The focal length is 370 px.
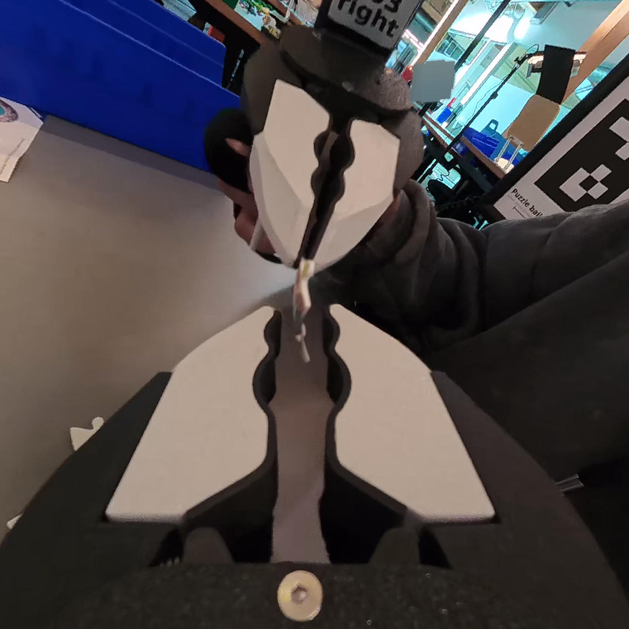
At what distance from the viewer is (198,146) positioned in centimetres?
46.0

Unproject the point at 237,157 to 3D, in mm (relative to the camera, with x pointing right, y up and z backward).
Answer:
(-41, 81, -200)

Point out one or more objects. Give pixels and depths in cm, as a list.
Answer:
- blue bin (79, 53): 34.9 cm
- grey table (55, 278): 25.4 cm

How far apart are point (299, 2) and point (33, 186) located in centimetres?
248.2

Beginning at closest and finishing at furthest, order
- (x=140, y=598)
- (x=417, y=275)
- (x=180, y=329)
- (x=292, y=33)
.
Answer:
1. (x=140, y=598)
2. (x=292, y=33)
3. (x=180, y=329)
4. (x=417, y=275)

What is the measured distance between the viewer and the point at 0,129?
1.062ft

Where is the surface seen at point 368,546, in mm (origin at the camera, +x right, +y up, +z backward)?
(35, -152, -232)

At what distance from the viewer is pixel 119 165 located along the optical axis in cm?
39.1

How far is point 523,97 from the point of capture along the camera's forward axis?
14.954 ft

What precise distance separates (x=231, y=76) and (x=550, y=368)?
5.684 feet

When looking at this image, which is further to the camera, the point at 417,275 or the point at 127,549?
the point at 417,275

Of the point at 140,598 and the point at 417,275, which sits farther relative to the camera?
the point at 417,275

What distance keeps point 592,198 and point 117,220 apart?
672 millimetres

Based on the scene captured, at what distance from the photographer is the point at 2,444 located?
17.2 centimetres

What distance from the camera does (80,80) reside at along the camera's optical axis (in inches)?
14.41

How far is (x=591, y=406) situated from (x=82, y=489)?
31.5cm

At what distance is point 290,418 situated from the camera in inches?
11.36

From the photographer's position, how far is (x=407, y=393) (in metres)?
0.087
